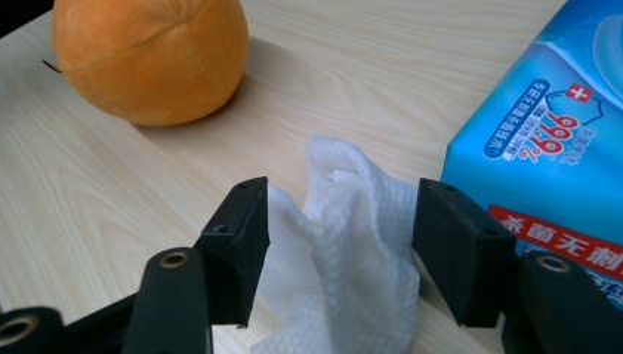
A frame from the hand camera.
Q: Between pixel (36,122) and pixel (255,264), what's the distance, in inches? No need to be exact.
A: 13
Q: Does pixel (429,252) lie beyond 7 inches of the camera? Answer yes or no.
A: No
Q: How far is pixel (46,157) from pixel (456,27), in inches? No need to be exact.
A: 14
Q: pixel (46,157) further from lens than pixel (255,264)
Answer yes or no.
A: Yes
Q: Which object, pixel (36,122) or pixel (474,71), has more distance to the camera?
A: pixel (36,122)
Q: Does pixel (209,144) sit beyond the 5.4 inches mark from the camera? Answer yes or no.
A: Yes
